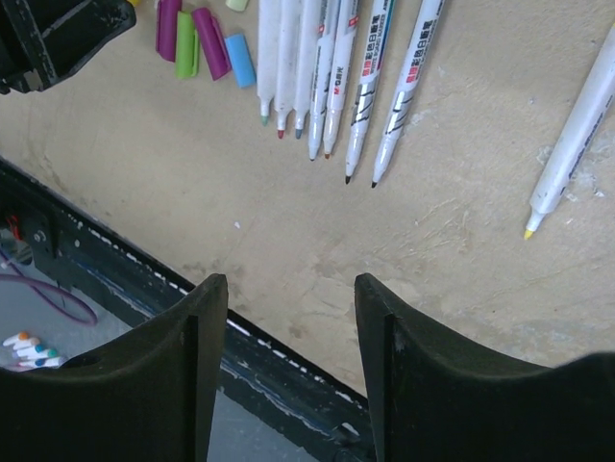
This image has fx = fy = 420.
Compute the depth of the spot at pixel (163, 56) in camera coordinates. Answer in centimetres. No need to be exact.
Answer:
28
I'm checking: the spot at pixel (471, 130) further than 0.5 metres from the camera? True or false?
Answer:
false
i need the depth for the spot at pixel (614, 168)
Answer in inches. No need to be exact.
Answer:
8
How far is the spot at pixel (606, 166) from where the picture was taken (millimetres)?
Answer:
202
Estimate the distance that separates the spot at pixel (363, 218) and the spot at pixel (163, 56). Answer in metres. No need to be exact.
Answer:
0.17
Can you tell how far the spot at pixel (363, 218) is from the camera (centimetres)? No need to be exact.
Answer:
28
